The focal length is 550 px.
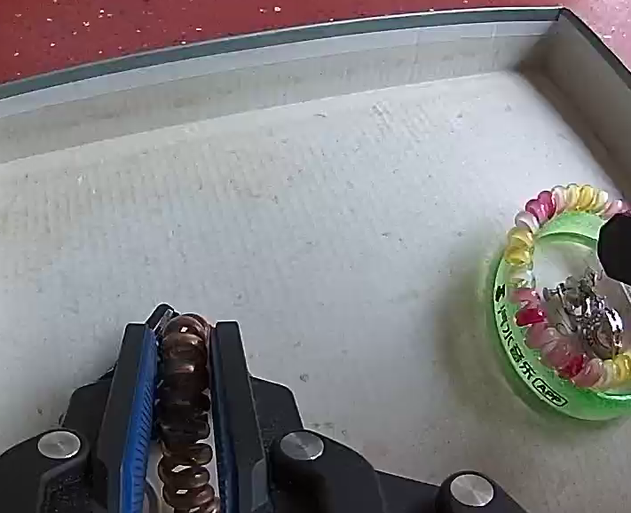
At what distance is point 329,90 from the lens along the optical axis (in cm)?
21.3

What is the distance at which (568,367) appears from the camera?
14.0 centimetres

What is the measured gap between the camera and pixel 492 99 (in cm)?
22.9

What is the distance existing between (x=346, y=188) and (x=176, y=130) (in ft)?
0.221

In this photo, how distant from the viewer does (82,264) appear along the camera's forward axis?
6.45 inches

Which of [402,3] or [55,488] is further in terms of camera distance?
[402,3]

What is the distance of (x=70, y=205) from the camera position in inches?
6.88

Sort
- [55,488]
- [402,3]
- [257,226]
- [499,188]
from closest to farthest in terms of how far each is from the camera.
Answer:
[55,488] → [257,226] → [499,188] → [402,3]

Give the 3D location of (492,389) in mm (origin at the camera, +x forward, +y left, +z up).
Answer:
(159, -55, -40)

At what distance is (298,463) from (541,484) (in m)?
0.103

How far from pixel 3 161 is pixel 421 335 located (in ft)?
0.527

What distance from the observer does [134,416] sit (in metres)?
0.087

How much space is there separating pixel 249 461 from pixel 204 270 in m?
0.095

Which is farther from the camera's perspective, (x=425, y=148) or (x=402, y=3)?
(x=402, y=3)

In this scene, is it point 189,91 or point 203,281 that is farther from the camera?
point 189,91

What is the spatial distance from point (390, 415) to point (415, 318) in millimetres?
32

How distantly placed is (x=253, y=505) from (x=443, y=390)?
0.094m

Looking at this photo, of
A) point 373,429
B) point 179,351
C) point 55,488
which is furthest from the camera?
point 373,429

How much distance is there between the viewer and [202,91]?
0.190 m

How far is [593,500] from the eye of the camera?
143 millimetres

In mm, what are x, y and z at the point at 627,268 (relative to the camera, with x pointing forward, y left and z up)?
(148, -97, -6)

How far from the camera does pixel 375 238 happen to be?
0.182 meters

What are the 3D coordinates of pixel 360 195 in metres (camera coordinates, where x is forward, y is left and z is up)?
(0.191, -0.016, 0.021)
